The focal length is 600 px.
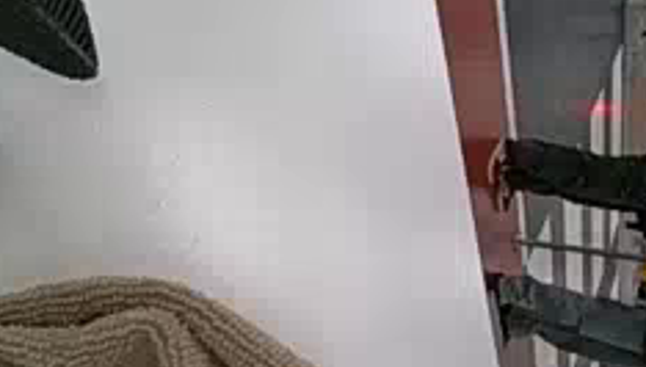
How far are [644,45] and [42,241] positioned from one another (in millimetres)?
7012

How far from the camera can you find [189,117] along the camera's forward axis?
0.255m

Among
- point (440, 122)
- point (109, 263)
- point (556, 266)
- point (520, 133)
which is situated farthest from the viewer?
point (556, 266)

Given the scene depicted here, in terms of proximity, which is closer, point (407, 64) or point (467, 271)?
point (407, 64)

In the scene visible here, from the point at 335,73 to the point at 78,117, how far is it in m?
0.162

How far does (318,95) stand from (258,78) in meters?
0.050

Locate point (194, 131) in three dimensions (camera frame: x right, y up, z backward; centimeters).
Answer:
(-5.5, 2.2, -25.8)

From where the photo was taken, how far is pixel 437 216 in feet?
1.543

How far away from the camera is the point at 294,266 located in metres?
0.324

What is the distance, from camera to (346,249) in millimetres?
366

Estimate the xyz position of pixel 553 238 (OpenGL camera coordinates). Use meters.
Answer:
(1.635, -0.393, -4.183)

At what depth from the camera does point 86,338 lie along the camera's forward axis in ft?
0.576

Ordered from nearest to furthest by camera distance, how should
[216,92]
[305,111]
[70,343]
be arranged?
[70,343], [216,92], [305,111]

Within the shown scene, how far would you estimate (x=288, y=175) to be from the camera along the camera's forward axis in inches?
12.37

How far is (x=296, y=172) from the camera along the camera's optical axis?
1.050 ft

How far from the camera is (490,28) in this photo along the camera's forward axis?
2941 mm

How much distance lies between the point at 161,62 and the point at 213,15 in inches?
1.42

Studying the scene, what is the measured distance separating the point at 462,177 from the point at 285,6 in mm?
257

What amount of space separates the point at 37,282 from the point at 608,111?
564.7 centimetres

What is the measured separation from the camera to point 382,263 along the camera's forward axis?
405mm

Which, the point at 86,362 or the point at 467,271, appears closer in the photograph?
the point at 86,362

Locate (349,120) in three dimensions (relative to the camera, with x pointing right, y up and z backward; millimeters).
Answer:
(16, 37, -355)

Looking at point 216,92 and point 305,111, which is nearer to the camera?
point 216,92
